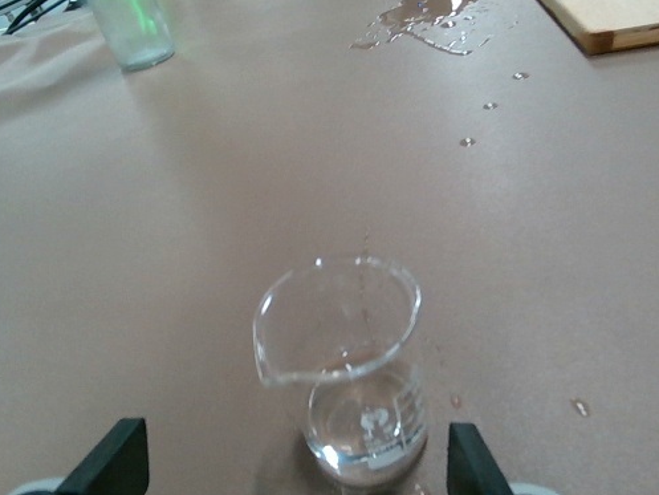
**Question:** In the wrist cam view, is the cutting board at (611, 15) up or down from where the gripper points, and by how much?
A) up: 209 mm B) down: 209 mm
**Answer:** A

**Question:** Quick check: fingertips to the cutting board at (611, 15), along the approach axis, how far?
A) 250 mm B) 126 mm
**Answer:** A

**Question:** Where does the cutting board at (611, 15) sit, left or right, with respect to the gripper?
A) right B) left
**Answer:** A

